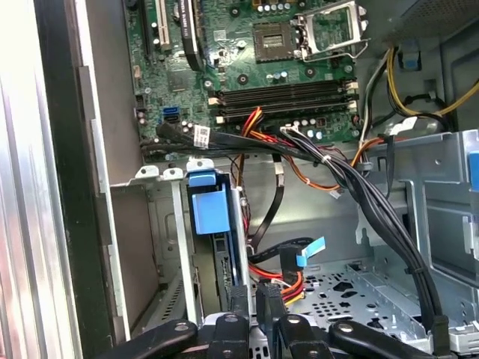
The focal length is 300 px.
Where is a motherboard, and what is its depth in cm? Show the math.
Pixel: (212, 60)
Endpoints: (133, 81), (352, 59)
Span in the image = √((352 - 133)² + (81 - 59)²) = 220 px
Physical span ≈ 24.3 cm
Depth = focal length · physical span / span in the image = 300 · 24.3 / 220 = 33.1 cm
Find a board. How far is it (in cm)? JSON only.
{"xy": [165, 81], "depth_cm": 32.5}
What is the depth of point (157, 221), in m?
0.34
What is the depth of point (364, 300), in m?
0.27
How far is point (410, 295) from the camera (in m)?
0.26
